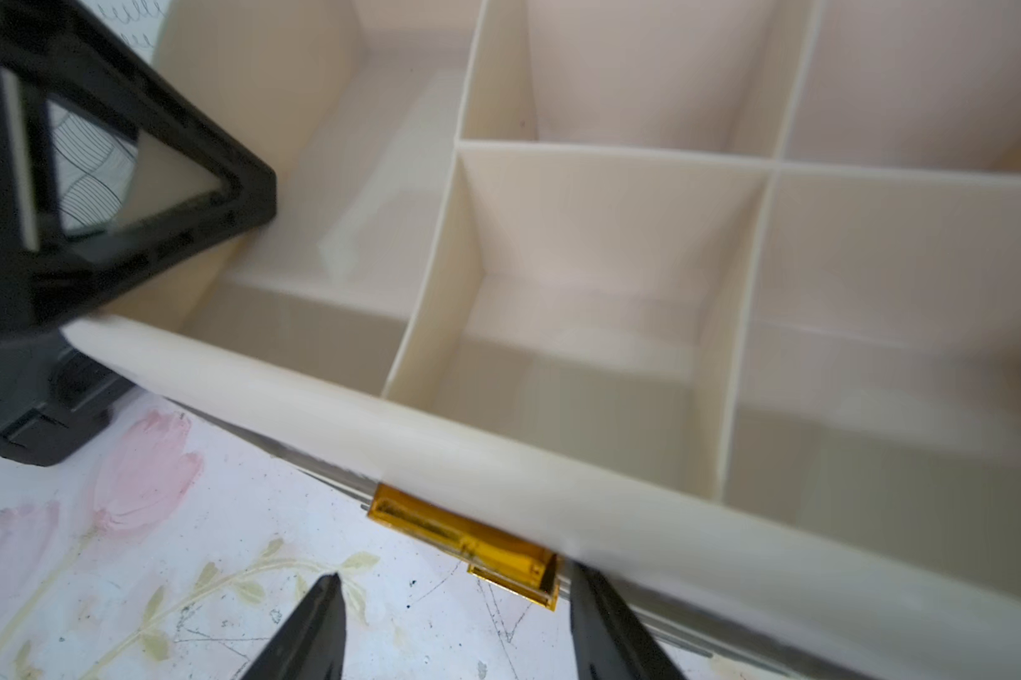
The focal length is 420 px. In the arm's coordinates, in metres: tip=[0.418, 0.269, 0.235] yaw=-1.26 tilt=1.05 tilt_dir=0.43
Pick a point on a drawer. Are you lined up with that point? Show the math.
Drawer: at (742, 161)
Going straight down, the gripper lands at: (520, 629)
Error right in the image: about 0.059 m
Error up in the image: about 0.055 m
Image right, in the arm's axes = (cos(yaw), sin(yaw)) = (cos(-1.26), sin(-1.26)) = (0.306, -0.952)
Image up, in the arm's axes = (-sin(yaw), cos(yaw)) = (0.952, 0.306)
Move = error right * image right + error up * image up = 0.059 * (0.306, -0.952) + 0.055 * (0.952, 0.306) = (0.070, -0.039) m
Goal = tip + move = (0.418, 0.269) + (0.070, -0.039) = (0.488, 0.230) m
Distance to move = sqrt(0.070^2 + (-0.039)^2) = 0.080 m
Lined up (within 0.02 m)? 0.080 >= 0.02, so no
